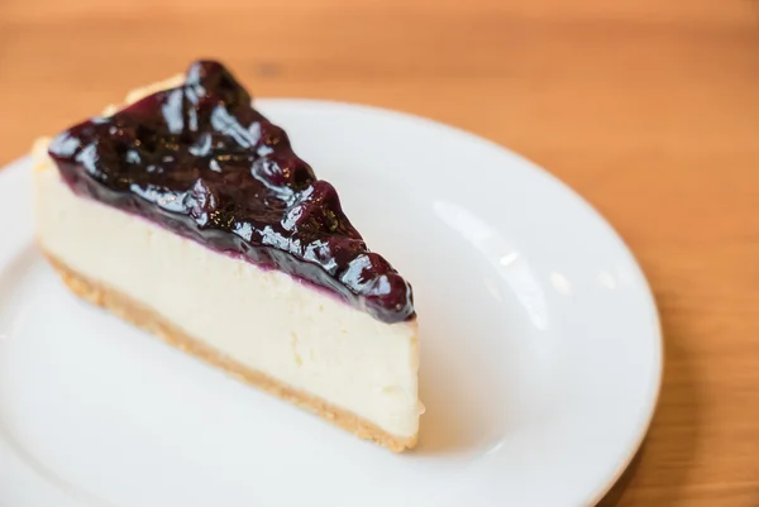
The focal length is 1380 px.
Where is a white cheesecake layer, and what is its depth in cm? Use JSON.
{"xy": [239, 307], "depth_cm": 32.9}
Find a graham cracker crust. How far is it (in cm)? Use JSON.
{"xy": [218, 358], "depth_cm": 33.8}
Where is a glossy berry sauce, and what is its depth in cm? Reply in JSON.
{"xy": [229, 187], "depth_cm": 32.4}
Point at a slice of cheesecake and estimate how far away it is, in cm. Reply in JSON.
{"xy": [232, 250], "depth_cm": 32.1}
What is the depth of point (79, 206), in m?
0.345
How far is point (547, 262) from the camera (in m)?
0.345
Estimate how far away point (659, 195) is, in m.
0.390
